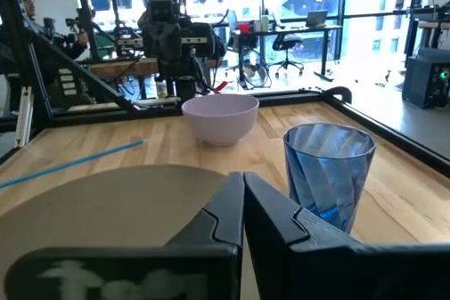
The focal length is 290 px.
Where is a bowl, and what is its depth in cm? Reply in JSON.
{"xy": [213, 127], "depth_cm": 50.7}
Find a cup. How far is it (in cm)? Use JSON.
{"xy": [330, 149], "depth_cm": 31.4}
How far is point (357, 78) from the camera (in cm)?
405.9
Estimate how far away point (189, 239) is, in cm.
6.0
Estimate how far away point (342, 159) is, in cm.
25.1
